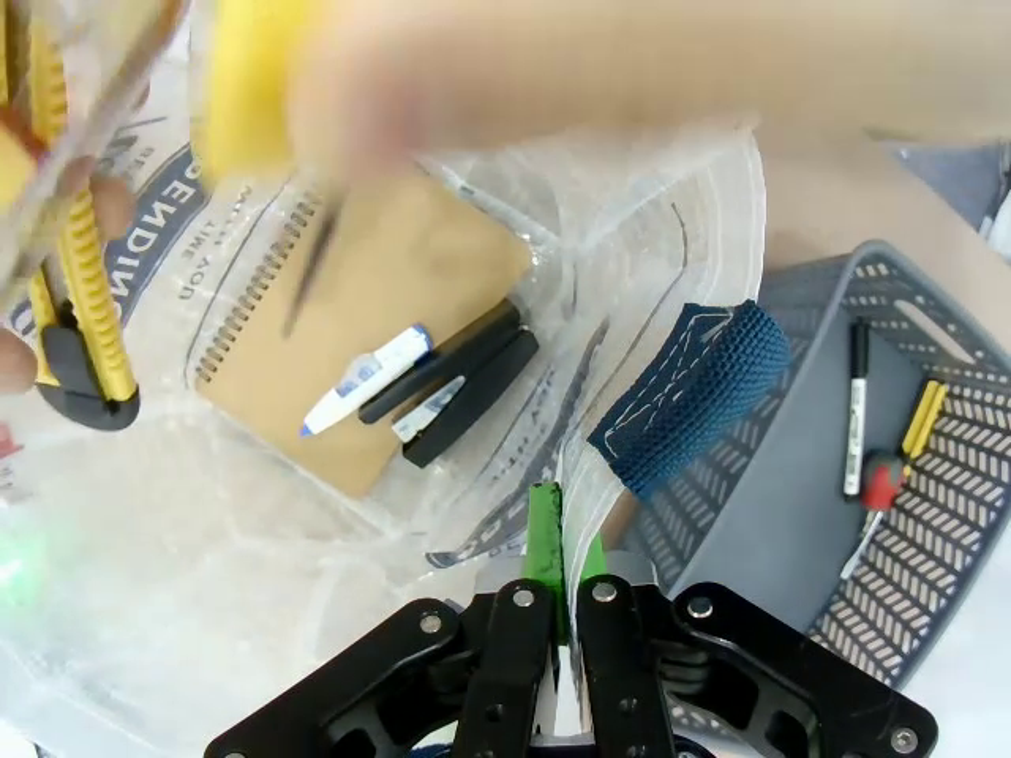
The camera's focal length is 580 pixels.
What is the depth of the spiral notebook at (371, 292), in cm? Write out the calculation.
Actual size ≈ 14.2 cm
Endpoints: (267, 441), (445, 188)
Size in pixels = √((445 - 267)² + (441 - 188)²) = 309 px
Depth = focal length × actual size / size in pixels = 580 × 14.2 / 309 = 26.7 cm
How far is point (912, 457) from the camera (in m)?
0.361
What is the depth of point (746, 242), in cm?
13.0
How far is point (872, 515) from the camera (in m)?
0.373
